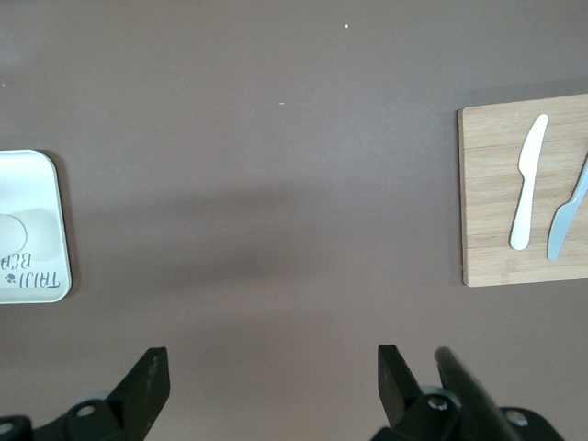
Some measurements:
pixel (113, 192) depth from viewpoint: 49.8 cm.
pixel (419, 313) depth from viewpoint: 50.3 cm.
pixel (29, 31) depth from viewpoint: 46.9 cm.
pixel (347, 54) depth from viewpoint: 45.6 cm.
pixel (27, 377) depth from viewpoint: 54.9 cm.
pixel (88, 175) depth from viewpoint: 49.5 cm.
